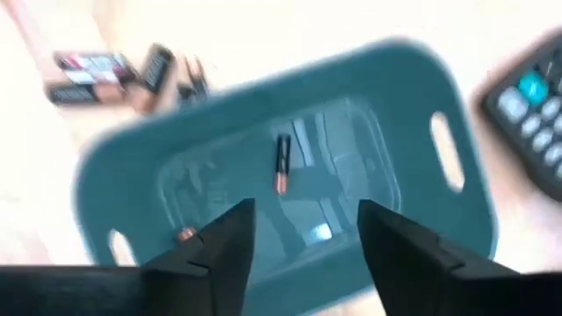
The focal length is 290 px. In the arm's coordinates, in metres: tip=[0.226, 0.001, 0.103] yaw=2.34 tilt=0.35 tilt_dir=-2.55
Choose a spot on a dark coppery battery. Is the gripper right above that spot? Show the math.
Dark coppery battery: at (281, 162)
Where the gripper would land: (287, 181)
Error right in the image: about -0.004 m
Error up in the image: about 0.014 m
Image right, in the arm's axes = (cos(yaw), sin(yaw)) = (cos(2.34), sin(2.34)) = (-0.696, 0.718)
Image up, in the arm's axes = (-sin(yaw), cos(yaw)) = (-0.718, -0.696)
Move = error right * image right + error up * image up = -0.004 * (-0.696, 0.718) + 0.014 * (-0.718, -0.696) = (-0.007, -0.013) m
Goal = tip + move = (0.226, 0.001) + (-0.007, -0.013) = (0.219, -0.012) m
Distance to move = sqrt((-0.007)^2 + (-0.013)^2) = 0.015 m
Lined up (within 0.02 m)? 0.015 < 0.02, so yes
